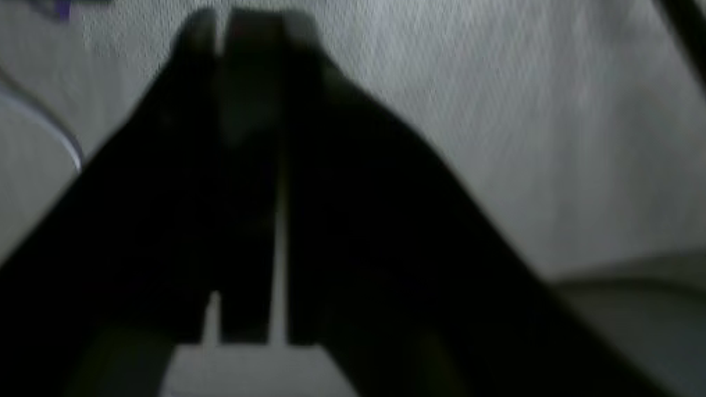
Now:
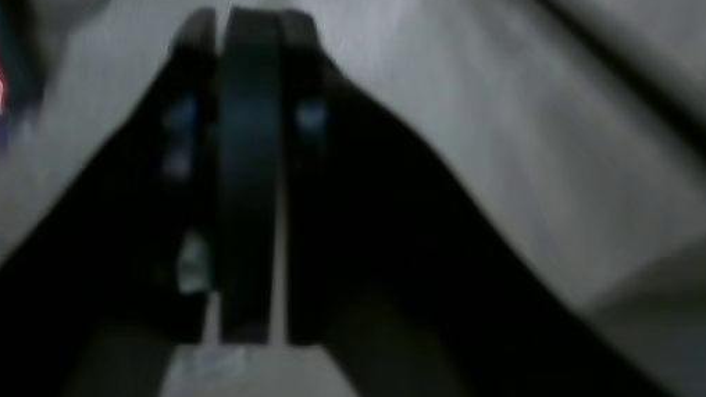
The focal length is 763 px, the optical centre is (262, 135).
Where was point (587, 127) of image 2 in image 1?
[653, 126]
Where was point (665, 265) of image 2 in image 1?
[666, 260]
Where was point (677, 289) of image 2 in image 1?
[668, 281]
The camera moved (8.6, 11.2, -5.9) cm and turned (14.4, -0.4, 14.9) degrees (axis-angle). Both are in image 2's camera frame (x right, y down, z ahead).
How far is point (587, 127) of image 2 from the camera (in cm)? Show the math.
In image 1: (653, 126)
Lens distortion: small
With the camera's turn undone = (653, 126) rotated by (-14.4, 0.4, -14.9) degrees = (674, 215)
Shift in y = 215 - 127 = 88 px
Pixels from centre = 215 - 135 = 80 px
Depth = (focal length * move down - pixels from centre * move ahead) / shift = (763 * 11.2 - 80 * (-5.9)) / 88 = (8545.6 - (-472)) / 88 = 9017.6 / 88 = 102.5 cm
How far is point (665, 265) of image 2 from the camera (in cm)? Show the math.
In image 1: (666, 260)
Lens distortion: small
With the camera's turn undone = (666, 260) rotated by (-14.4, 0.4, -14.9) degrees = (742, 348)
Shift in y = 348 - 265 = 83 px
Pixels from centre = 348 - 135 = 213 px
Depth = (focal length * move down - pixels from centre * move ahead) / shift = (763 * 11.2 - 213 * (-5.9)) / 83 = (8545.6 - (-1256.7)) / 83 = 9802.3 / 83 = 118.1 cm
